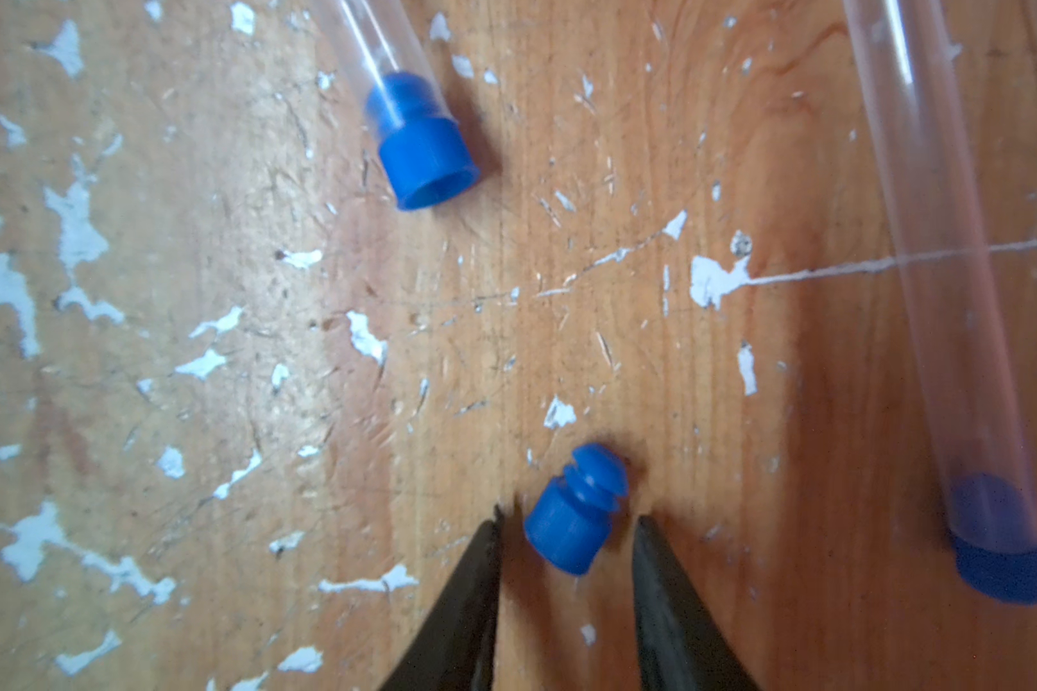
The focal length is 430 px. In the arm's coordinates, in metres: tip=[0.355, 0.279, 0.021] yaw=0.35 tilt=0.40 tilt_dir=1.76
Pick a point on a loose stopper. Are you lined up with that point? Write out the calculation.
Loose stopper: pixel (575, 514)
Spot straight below the gripper: (571, 542)
Gap right in the image ≈ 0.000 m
Gap up in the image ≈ 0.011 m
Image right, in the arm's axes = (cos(yaw), sin(yaw)) = (cos(0.35), sin(0.35)) = (0.939, 0.343)
Image up, in the arm's axes = (-sin(yaw), cos(yaw)) = (-0.343, 0.939)
Move = gap right × image right + gap up × image up = 0.000 × (0.939, 0.343) + 0.011 × (-0.343, 0.939) = (-0.004, 0.010) m
New position = tip + move = (0.355, 0.279) + (-0.004, 0.010) = (0.351, 0.289) m
Length of the move = √((-0.004)² + 0.010²) = 0.011 m
Lined up (within 0.02 m)? 0.011 < 0.02, so yes
